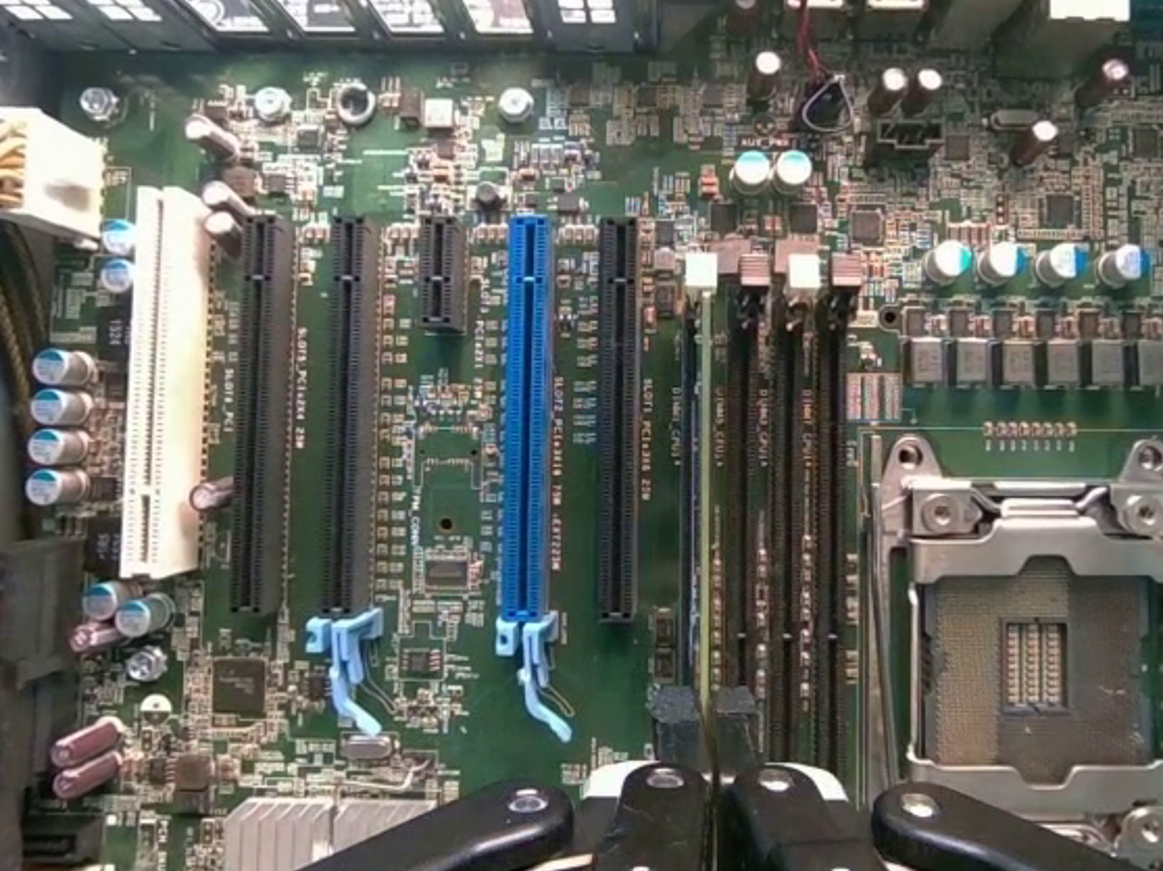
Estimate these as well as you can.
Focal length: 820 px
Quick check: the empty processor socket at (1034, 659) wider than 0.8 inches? Yes
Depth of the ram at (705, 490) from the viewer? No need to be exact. 7 inches
